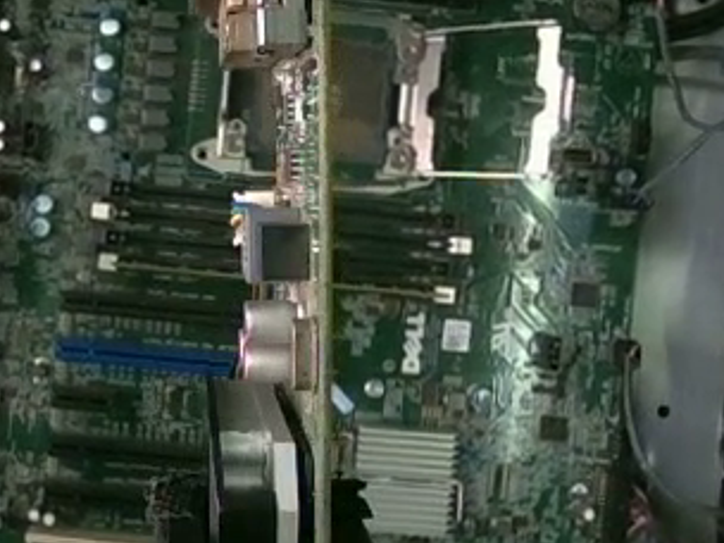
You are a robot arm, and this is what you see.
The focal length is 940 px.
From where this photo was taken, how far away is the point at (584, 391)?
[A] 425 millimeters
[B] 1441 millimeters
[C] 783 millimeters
[A]
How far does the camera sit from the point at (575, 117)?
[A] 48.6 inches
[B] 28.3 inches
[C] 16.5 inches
[C]
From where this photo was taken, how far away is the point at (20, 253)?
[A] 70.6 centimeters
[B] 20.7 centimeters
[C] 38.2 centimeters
[C]
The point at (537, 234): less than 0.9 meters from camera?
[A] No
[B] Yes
[B]
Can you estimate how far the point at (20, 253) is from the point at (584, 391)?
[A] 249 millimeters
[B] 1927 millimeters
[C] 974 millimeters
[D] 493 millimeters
[A]
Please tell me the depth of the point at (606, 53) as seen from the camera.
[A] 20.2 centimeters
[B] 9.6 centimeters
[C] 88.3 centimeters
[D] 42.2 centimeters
[D]
